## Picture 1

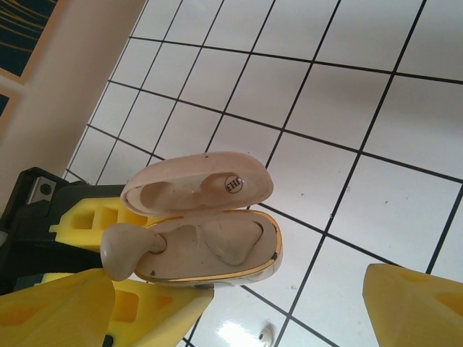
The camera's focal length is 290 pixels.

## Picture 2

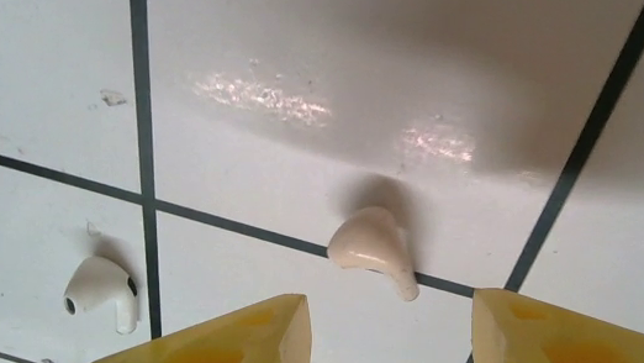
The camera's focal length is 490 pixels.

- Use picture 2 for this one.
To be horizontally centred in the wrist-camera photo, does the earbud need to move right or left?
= right
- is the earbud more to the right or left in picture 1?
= left
